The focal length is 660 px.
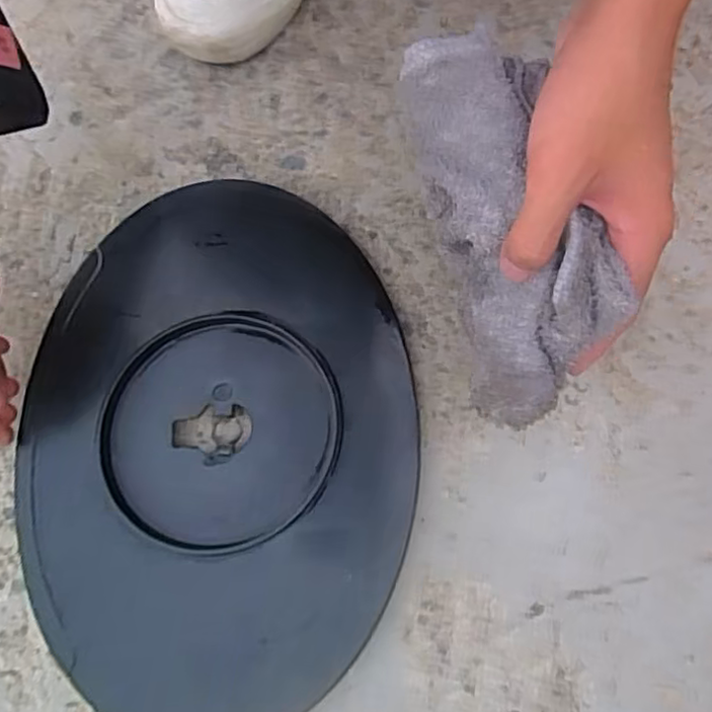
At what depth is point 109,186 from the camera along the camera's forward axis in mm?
459

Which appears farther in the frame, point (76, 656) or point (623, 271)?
point (76, 656)

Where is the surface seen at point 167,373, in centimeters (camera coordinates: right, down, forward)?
(-10.6, 0.7, 40.9)

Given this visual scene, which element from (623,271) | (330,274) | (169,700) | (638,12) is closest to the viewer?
(638,12)

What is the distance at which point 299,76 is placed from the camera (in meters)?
0.46

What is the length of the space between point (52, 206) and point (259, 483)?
236 millimetres

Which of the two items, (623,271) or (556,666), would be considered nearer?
(623,271)

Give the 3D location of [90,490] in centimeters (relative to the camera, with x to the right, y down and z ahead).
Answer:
(-14.0, 6.9, 39.2)

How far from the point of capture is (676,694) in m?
0.36

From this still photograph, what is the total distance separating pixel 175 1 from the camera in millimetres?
441

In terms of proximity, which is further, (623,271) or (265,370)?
(265,370)

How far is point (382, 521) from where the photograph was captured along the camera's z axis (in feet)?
1.25

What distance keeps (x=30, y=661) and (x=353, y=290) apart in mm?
266

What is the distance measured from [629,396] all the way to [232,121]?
1.055 feet

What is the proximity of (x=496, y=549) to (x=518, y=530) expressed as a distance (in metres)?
0.02

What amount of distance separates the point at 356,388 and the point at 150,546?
0.448 ft

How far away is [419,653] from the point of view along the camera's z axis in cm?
37.8

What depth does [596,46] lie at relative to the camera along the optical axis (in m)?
0.23

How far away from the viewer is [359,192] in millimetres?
438

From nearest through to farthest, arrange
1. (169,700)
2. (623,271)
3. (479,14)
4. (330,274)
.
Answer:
(623,271) < (169,700) < (330,274) < (479,14)

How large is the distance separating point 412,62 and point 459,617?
0.959ft

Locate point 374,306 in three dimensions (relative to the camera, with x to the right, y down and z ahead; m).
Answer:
(0.014, -0.033, 0.408)

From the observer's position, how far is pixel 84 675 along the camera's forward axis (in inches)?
14.83
